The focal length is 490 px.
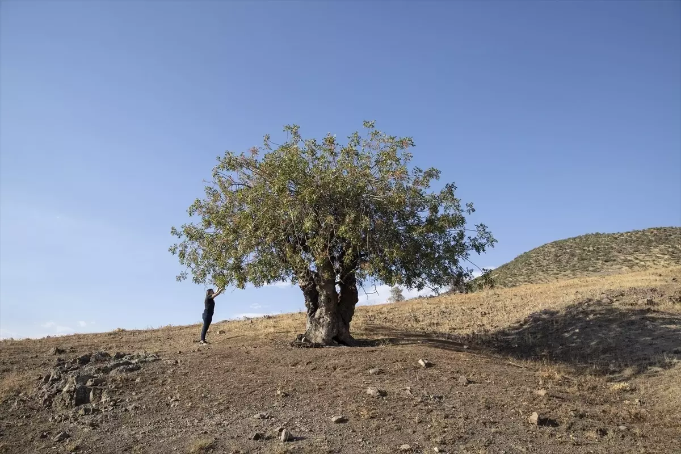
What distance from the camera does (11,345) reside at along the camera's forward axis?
17734 mm

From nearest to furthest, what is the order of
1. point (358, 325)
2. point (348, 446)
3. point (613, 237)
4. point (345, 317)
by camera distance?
1. point (348, 446)
2. point (345, 317)
3. point (358, 325)
4. point (613, 237)

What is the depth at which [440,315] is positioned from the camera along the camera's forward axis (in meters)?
23.0

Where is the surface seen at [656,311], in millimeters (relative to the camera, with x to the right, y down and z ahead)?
(11638, 3105, 18094)

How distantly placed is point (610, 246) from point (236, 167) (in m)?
51.6

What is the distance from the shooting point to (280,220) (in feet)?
45.1

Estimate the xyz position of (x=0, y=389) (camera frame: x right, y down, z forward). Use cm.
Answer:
(-776, 371, 1122)

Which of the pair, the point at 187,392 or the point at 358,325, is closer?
the point at 187,392

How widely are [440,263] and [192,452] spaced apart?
8562mm

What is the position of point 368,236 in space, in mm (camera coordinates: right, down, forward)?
(724, 246, 12914)

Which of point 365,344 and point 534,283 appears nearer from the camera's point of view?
point 365,344

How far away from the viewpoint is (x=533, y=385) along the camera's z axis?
1113cm

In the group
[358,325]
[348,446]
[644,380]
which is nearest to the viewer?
[348,446]

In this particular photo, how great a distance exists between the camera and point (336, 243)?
14.1 m

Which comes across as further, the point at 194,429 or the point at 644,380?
the point at 644,380

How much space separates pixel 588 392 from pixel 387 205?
261 inches

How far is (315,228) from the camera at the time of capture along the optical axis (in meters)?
13.7

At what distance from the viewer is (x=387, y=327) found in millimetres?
20062

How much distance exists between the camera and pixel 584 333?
56.3ft

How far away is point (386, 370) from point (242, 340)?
608cm

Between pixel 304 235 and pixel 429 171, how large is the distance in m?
4.36

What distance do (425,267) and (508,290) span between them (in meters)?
18.7

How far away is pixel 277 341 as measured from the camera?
1535 cm
